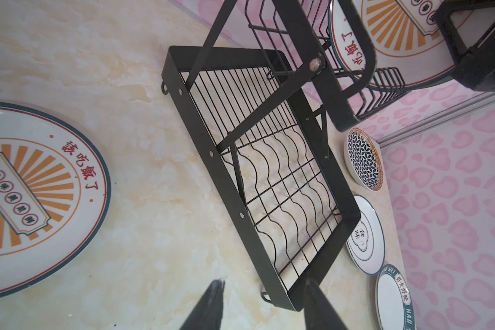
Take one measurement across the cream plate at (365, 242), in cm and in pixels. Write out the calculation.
Physical size ≈ 18.6 cm
Opposite edges: (362, 270), (372, 206)
Size in the image = √((372 - 362)² + (270 - 206)²) = 65 px
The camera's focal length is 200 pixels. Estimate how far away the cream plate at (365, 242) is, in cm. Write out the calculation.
Distance = focal length · physical size / size in the image = 200 · 18.6 / 65 = 57.2 cm
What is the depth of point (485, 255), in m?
0.576
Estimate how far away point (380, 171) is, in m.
0.683
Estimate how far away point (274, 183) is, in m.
0.419
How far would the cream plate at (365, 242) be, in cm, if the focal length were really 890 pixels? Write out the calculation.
Distance = focal length · physical size / size in the image = 890 · 18.6 / 65 = 254.7 cm
